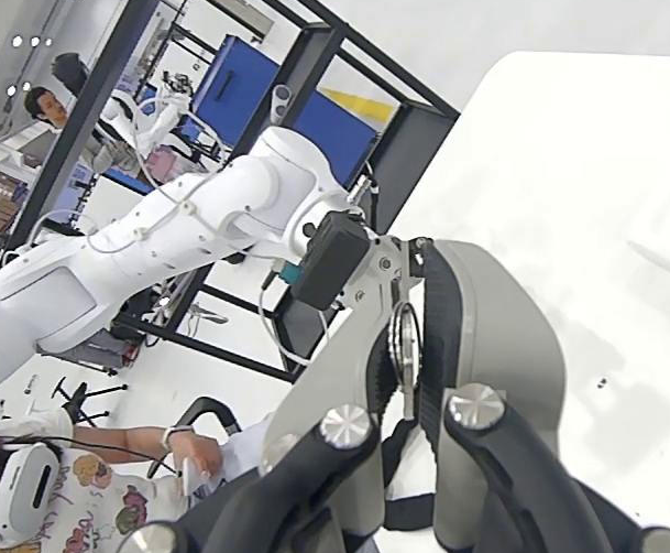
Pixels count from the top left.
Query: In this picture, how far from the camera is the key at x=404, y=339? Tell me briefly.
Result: Around 11.2 centimetres.
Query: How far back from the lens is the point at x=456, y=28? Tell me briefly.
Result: About 217.6 centimetres from the camera.
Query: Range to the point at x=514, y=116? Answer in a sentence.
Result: It's 66.3 centimetres away.
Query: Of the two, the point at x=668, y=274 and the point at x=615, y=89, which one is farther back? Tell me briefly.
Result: Looks like the point at x=615, y=89.
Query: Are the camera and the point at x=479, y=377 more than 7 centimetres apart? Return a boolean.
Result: true
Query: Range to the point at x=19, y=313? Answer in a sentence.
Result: It's about 57.1 centimetres away.
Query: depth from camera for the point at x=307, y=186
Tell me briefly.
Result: Looks like 50.2 centimetres.
